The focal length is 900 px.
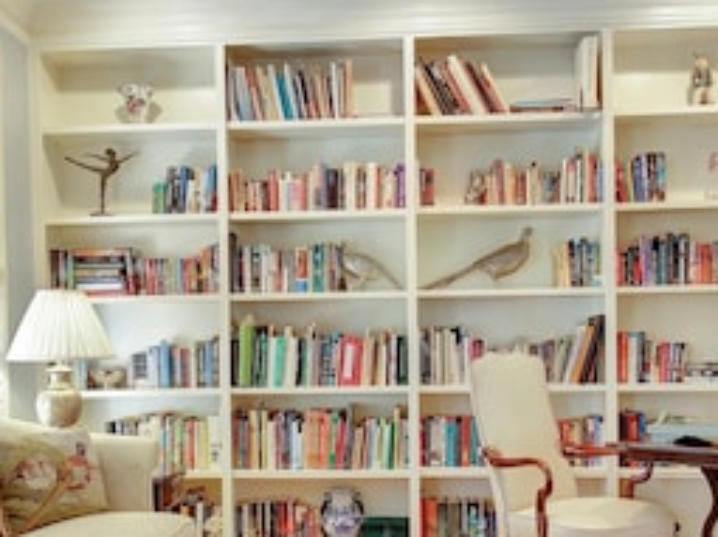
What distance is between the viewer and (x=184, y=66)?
4640mm

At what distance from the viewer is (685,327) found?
4424 mm

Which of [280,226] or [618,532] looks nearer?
[618,532]

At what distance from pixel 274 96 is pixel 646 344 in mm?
2114

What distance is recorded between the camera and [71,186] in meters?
4.60

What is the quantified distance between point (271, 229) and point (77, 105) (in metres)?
1.18

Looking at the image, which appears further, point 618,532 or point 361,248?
point 361,248

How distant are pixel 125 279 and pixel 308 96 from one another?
1.23m

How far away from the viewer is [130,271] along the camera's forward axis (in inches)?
171

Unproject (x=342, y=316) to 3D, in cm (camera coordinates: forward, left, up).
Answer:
(449, 9, -25)

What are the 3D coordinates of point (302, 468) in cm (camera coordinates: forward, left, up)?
(419, 27, -96)

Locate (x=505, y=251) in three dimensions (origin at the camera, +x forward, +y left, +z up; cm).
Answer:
(444, -71, 7)

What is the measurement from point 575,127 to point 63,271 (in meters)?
2.59

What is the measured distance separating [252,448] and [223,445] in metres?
0.13

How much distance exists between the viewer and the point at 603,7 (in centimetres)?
432

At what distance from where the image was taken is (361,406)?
445 centimetres

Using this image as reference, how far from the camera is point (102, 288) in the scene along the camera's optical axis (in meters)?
4.30

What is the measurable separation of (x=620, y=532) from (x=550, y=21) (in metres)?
2.35

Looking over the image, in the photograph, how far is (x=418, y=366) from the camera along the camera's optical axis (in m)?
4.22

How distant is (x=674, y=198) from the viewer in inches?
175
